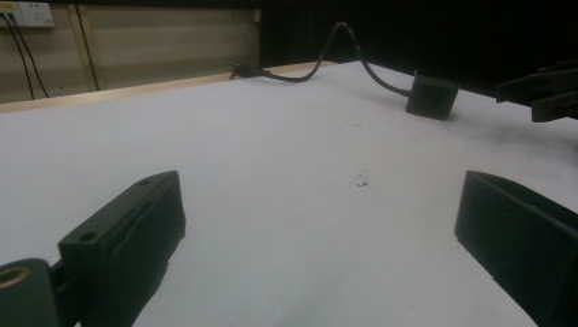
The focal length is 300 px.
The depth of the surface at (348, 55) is 37 inches.
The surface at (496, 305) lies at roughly 7 inches from the camera.
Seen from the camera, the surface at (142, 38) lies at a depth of 53 inches.
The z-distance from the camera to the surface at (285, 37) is 51 inches.
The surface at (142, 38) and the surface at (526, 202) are 62 inches apart.
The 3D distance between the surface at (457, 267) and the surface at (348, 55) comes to 34 inches.
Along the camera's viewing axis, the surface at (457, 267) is 8 inches out.
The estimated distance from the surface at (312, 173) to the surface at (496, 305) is 6 inches.
